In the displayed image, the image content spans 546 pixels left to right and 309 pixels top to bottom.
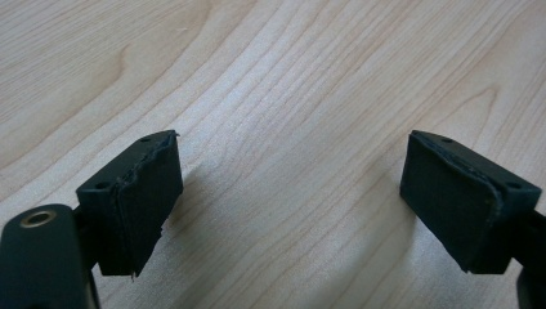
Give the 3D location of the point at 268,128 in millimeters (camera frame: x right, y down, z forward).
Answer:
(-2, -11, 112)

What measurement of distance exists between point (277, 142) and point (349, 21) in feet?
0.246

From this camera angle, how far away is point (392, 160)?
0.106 metres

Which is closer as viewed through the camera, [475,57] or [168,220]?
[168,220]

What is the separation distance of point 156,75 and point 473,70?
0.462ft

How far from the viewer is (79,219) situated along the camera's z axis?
63 mm

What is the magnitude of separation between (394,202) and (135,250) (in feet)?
0.274

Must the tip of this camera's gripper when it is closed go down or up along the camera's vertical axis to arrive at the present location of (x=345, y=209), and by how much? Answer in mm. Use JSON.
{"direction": "down", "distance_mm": 24}

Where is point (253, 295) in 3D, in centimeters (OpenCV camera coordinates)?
(-0.6, 4.4, 8.8)

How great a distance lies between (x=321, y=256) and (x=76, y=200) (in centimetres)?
8.8

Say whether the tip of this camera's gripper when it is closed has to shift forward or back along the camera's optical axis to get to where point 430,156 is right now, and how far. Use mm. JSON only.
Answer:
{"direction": "back", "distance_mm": 29}

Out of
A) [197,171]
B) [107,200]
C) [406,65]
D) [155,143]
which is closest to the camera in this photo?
[107,200]

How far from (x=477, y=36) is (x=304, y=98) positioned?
0.092m

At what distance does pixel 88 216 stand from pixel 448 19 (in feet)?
0.554

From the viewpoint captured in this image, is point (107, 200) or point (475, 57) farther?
point (475, 57)

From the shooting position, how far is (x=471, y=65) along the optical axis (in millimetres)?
126

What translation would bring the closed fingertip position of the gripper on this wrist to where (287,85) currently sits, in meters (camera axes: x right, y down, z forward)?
(0.002, -0.025, 0.012)

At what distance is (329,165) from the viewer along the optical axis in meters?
0.105

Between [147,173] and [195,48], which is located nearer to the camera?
[147,173]

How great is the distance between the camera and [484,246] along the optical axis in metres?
0.063

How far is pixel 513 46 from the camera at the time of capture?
13.0 cm

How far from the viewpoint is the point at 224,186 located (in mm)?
102

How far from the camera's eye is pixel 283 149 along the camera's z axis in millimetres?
108

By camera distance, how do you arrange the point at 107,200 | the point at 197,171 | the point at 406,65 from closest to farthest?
the point at 107,200, the point at 197,171, the point at 406,65

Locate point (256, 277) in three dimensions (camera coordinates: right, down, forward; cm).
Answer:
(-0.5, 4.0, 9.0)

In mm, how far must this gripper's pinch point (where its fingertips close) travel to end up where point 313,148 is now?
11

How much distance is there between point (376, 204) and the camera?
0.100 m
